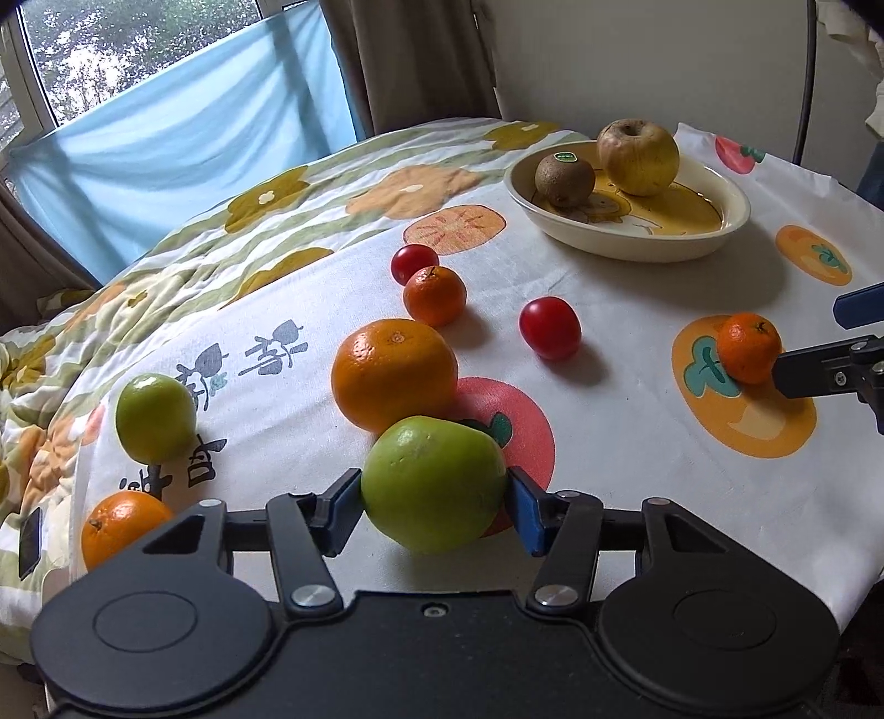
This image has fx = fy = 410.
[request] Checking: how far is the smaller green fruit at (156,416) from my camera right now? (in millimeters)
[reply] 197 mm.
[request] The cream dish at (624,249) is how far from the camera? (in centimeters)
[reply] 22.6 cm.
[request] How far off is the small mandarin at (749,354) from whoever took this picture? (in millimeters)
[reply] 158 mm.
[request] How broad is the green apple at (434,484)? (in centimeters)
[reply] 4.8 cm.
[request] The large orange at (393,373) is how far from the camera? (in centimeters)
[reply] 17.0 cm.
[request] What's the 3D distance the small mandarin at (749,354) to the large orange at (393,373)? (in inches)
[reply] 6.7 in.
